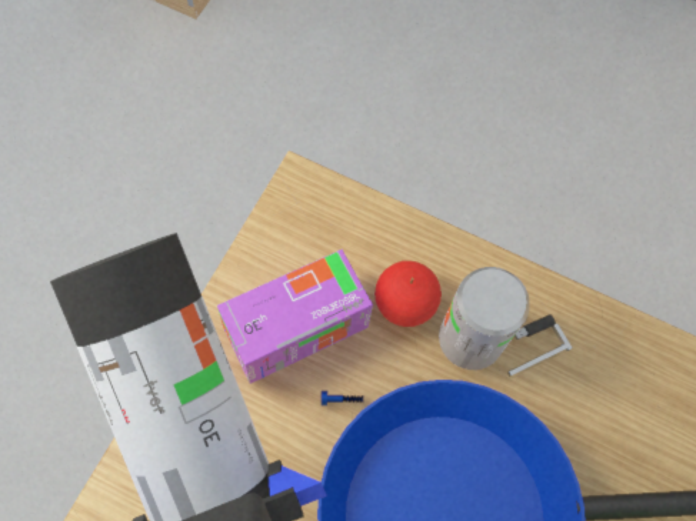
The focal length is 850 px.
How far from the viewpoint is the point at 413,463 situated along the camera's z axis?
82.1 cm

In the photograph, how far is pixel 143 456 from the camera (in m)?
0.475

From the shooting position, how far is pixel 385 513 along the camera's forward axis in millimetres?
803

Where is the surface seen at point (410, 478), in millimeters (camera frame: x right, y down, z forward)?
(60, 207, 816)

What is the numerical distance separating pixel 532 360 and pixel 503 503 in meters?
0.144

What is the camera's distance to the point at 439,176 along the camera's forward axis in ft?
6.189

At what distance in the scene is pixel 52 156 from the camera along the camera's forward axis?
186.4cm

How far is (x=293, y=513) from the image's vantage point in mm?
443

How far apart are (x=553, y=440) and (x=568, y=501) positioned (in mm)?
56

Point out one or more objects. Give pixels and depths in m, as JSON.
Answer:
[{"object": "box", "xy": [296, 316], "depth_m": 0.803}, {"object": "can", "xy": [483, 317], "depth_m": 0.756}, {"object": "pan", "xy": [470, 500], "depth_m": 0.810}, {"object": "hex key", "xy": [543, 356], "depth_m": 0.864}]

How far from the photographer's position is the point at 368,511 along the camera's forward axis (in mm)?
803

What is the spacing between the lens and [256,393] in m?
0.845

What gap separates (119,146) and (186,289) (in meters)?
1.483

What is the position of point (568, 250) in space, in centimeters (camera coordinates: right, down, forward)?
(47.2, -2.2, 183.0)

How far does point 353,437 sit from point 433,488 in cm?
9.2
